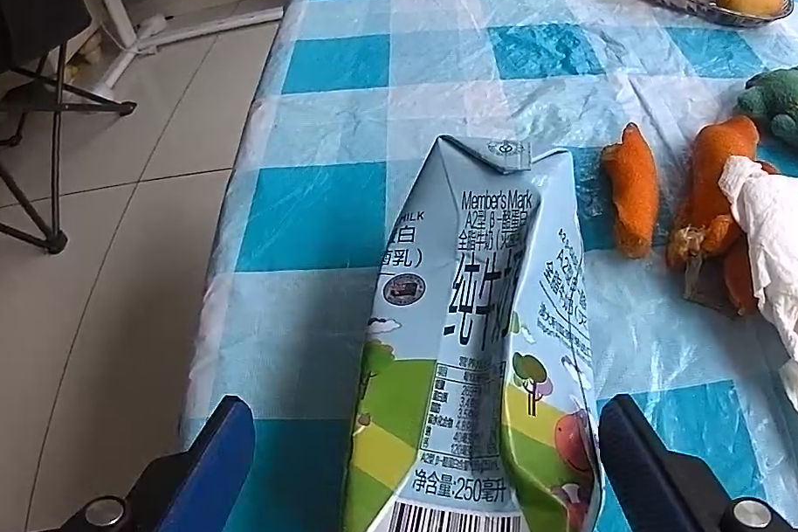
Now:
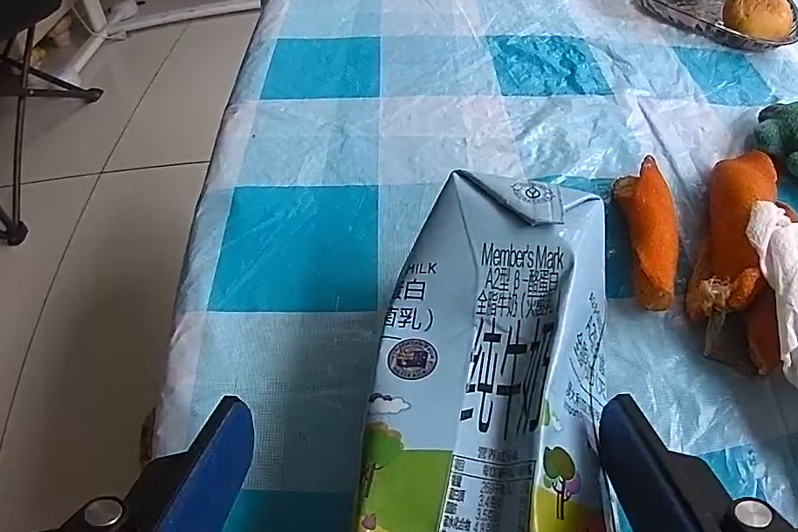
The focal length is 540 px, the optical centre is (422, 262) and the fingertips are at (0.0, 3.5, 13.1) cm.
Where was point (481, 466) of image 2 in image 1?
[462, 372]
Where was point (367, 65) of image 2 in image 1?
[376, 60]
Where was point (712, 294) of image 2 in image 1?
[687, 240]
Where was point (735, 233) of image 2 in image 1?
[711, 186]
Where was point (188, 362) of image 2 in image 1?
[217, 315]
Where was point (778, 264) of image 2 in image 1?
[749, 209]
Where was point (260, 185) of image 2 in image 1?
[282, 166]
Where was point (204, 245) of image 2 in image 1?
[233, 218]
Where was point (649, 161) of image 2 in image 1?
[631, 127]
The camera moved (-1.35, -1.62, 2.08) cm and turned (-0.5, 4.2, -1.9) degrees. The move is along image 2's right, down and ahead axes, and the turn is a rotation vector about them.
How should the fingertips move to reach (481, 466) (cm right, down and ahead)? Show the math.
In image 1: (462, 372)
Lens distortion: too large to triangulate
Estimated depth ≈ 9.8 cm
Right of the camera ≈ 1.1 cm
Down from the camera ≈ 3.9 cm
From the fingertips = (right, down, depth) − fingertips = (1.1, 3.9, 9.8) − (0.0, 3.5, 13.1) = (1.1, 0.4, -3.3) cm
Between the fingers? maybe
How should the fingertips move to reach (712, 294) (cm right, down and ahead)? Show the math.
In image 1: (687, 240)
Lens distortion: too large to triangulate
Estimated depth ≈ 14.9 cm
Right of the camera ≈ 8.9 cm
Down from the camera ≈ 1.0 cm
From the fingertips = (right, down, depth) − fingertips = (8.9, 1.0, 14.9) − (0.0, 3.5, 13.1) = (8.9, -2.5, 1.8) cm
Between the fingers? no
